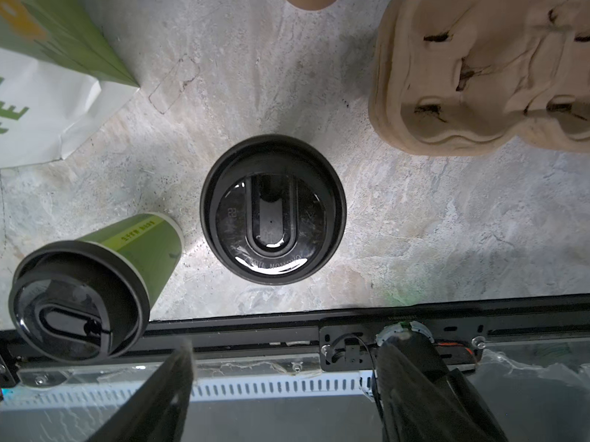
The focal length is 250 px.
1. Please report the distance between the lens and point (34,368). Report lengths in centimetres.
32.1 centimetres
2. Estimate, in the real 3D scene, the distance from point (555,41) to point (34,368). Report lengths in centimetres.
61.0 centimetres
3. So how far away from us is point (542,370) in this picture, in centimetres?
33.6 centimetres
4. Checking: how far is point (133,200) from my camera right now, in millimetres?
255 millimetres
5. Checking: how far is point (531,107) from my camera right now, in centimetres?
18.0 centimetres
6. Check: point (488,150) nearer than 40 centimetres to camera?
yes
